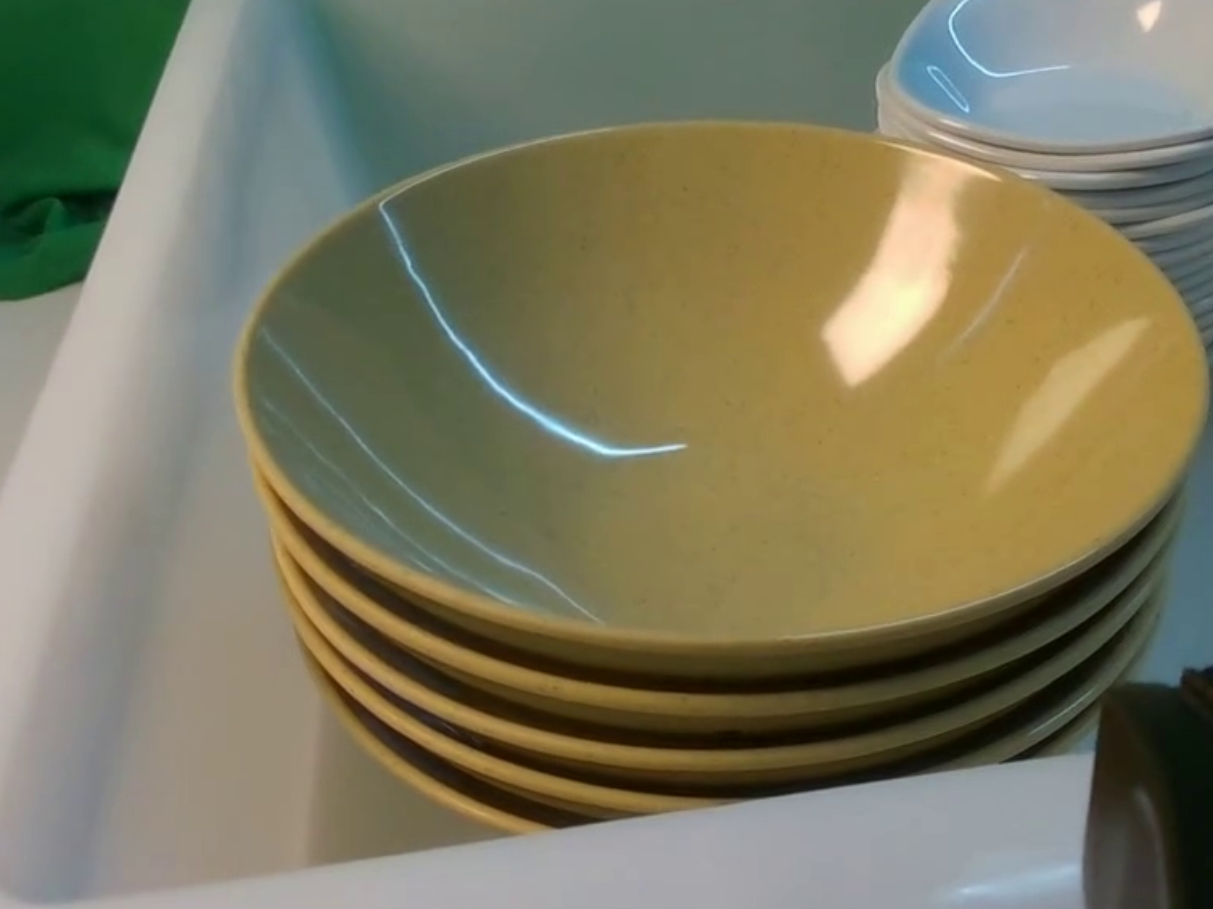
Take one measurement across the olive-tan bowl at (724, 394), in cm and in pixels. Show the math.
Actual span ≈ 21.3 cm
Edge pixels: (237, 399), (1205, 399)
Span in pixels = 1205 - 237 = 968 px
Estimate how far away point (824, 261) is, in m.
0.427
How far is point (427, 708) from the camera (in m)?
0.302
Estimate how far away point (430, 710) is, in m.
0.300
